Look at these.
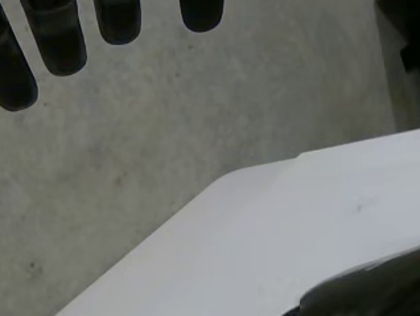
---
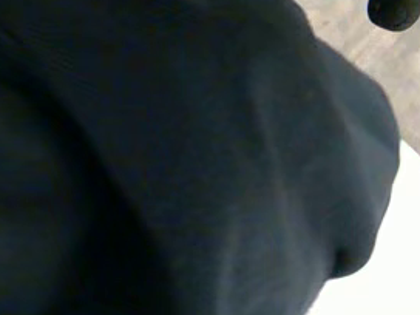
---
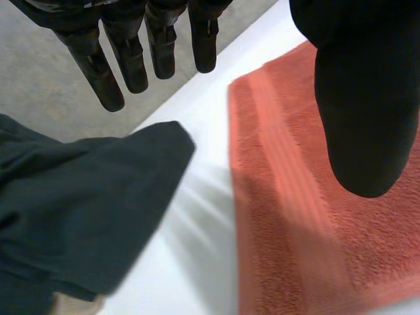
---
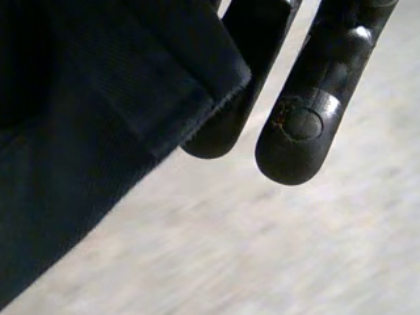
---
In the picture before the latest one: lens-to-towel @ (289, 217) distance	19.9 cm
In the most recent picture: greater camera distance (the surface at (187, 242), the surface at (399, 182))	the surface at (399, 182)
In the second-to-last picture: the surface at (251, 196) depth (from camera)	23.7 cm
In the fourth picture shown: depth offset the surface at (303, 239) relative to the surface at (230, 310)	9.5 cm
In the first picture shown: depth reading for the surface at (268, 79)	120.6 cm
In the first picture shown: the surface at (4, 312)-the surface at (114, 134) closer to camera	the surface at (4, 312)
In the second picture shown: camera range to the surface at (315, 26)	74.0 cm
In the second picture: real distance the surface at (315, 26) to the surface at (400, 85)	12.1 cm
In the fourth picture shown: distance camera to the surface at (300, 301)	66.7 cm
